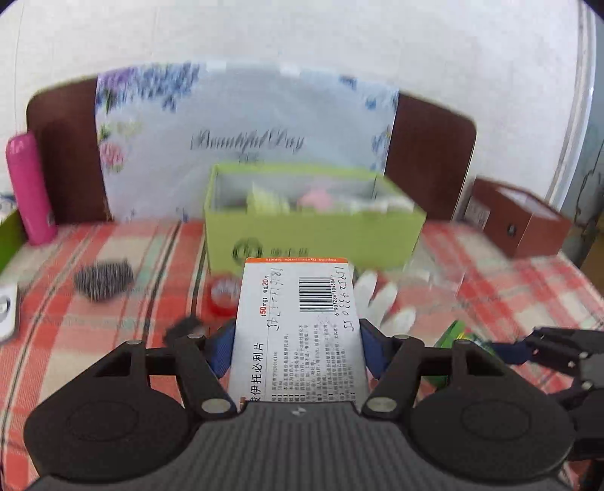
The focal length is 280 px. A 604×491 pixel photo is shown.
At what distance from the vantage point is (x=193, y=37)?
302 mm

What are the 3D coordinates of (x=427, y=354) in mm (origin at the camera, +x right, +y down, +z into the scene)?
(46, 34, 87)

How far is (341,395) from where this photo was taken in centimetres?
10.6

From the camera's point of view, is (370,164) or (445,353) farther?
(370,164)

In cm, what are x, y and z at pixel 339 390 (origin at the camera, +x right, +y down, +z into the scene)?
(1.7, 5.7, 10.8)

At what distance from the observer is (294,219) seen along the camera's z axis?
0.31 metres

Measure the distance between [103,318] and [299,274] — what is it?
24.2cm

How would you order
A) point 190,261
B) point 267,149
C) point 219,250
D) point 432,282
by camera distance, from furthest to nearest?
point 267,149 > point 432,282 > point 190,261 > point 219,250

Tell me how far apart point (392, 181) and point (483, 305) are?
0.27m

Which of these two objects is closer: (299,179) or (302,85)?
(302,85)

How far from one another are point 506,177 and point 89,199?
36.87 inches

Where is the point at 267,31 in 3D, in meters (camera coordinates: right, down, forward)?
(-0.045, -0.336, 0.320)

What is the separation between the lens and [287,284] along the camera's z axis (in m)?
0.15

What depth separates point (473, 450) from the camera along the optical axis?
0.04 m

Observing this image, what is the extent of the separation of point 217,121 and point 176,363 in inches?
14.85

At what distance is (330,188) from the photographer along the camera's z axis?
463mm

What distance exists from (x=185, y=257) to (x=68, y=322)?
18.0 cm

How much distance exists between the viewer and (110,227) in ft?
1.28

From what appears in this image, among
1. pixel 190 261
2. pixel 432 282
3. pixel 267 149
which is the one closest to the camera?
pixel 190 261

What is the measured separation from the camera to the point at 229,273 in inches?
13.25

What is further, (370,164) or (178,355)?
(370,164)

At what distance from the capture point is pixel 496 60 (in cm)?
38.1

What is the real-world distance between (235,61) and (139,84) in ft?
0.48
